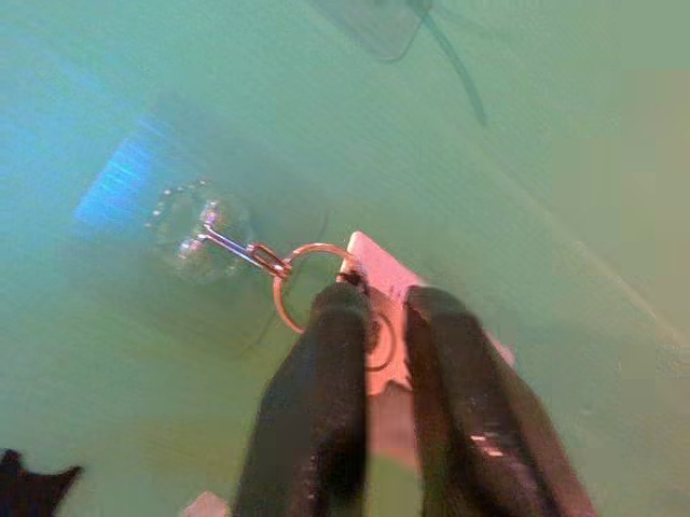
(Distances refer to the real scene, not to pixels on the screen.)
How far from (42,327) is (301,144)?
0.087m

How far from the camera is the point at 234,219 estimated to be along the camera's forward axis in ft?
0.419

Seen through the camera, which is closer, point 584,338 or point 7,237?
point 7,237

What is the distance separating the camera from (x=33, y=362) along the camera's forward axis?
11.0 cm

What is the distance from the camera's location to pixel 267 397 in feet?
0.218

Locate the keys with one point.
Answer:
(373,291)

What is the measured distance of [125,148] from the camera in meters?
0.117

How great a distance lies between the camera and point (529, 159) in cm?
18.4

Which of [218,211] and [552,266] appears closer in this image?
[218,211]

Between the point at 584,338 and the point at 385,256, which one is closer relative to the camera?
the point at 385,256

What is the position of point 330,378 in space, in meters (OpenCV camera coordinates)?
(-0.003, 0.018, 0.064)

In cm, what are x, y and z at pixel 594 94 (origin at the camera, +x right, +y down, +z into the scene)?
(11.2, -7.5, 20.0)

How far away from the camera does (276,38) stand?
13.4 cm

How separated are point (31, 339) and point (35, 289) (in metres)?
0.013

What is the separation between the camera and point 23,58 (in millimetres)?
107

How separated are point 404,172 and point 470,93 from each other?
0.044 m

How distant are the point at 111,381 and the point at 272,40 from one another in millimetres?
108

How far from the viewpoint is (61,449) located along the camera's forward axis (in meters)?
0.114
